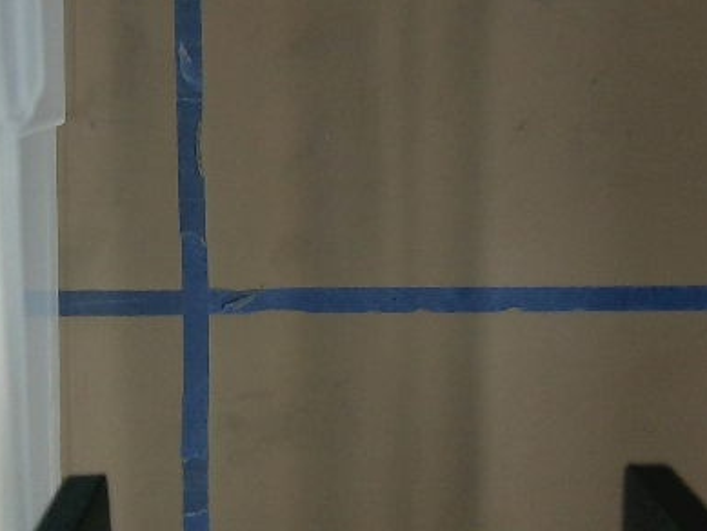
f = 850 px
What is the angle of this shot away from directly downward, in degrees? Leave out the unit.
12
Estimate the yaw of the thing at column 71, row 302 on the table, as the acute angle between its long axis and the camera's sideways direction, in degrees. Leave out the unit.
1
